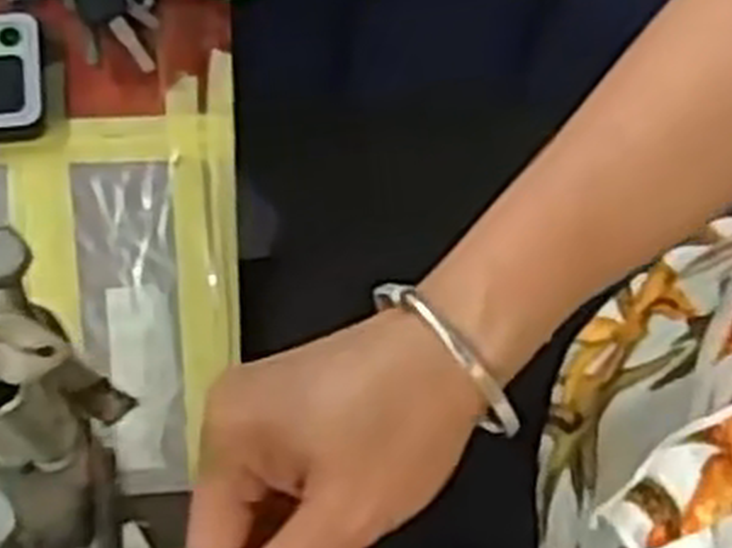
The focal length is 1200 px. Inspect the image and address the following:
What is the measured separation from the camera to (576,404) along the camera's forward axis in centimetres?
51.7

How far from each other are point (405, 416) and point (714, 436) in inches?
3.40

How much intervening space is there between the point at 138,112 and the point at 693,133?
0.383 meters

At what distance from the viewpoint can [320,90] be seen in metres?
1.390

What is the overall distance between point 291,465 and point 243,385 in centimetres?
3.3

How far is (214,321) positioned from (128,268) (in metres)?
0.055

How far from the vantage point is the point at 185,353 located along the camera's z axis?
628 mm

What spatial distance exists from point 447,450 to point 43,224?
34.9cm

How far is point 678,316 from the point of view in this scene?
1.574 ft

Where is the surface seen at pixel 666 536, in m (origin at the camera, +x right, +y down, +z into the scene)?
(0.077, 0.068, 0.329)

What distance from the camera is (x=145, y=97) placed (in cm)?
68.8

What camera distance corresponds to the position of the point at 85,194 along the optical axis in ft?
2.162

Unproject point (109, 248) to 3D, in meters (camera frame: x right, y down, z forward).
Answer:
(-0.141, -0.014, 0.644)

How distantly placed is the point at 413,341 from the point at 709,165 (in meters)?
0.108

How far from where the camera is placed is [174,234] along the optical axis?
656mm

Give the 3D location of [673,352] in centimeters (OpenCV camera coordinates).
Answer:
(11.2, 2.8, 46.5)

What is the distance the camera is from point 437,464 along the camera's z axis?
0.363 metres

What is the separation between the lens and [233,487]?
14.41 inches
